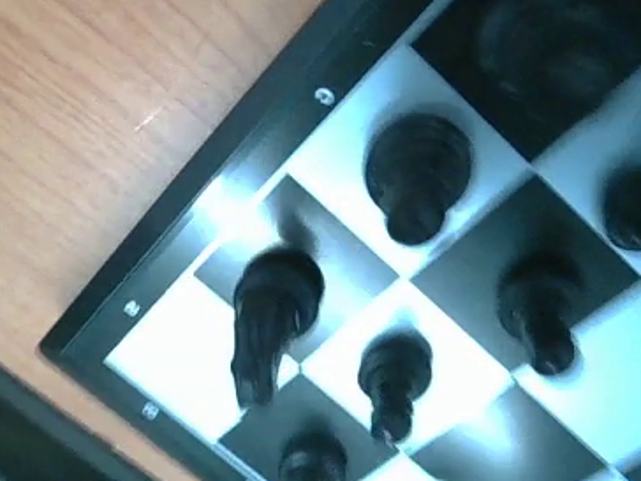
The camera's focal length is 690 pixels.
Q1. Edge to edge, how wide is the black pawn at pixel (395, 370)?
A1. 1.3 cm

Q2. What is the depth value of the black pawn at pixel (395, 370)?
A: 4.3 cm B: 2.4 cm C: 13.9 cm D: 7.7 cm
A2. C

